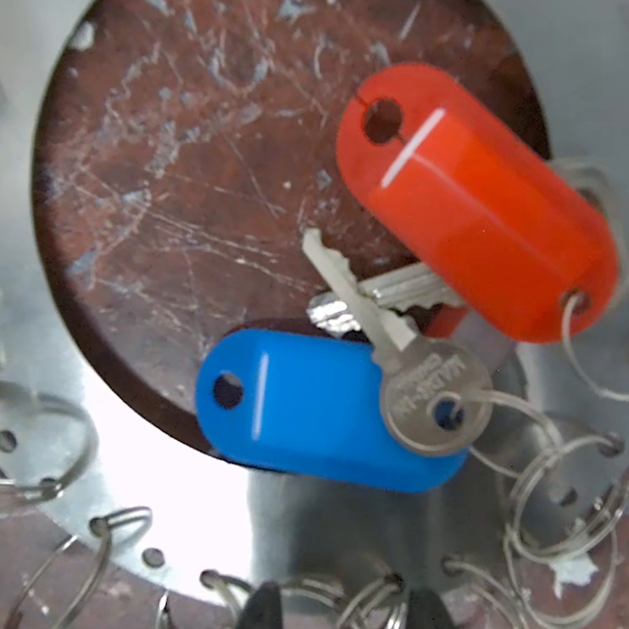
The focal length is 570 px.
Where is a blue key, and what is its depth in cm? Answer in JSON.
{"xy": [286, 396], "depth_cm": 9.9}
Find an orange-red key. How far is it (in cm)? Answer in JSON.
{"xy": [439, 169], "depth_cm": 8.8}
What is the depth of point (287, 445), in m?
0.100
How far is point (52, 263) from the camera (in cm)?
10.4
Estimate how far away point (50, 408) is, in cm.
10.6
